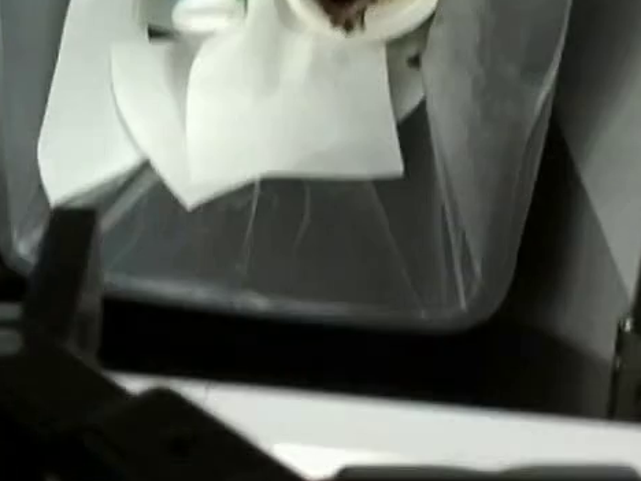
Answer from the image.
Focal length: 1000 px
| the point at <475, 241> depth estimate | 778mm |
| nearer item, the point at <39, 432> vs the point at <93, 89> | the point at <39, 432> |
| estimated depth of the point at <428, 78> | 891mm |
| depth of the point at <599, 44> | 878mm |
